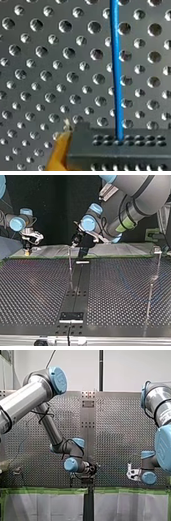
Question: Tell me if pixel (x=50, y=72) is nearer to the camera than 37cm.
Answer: Yes

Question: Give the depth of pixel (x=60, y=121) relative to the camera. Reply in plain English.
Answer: Around 28.7cm.

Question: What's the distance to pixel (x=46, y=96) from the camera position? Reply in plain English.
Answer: Roughly 27.7cm from the viewpoint.

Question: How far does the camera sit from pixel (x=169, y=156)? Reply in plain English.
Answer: About 10.5cm from the camera.

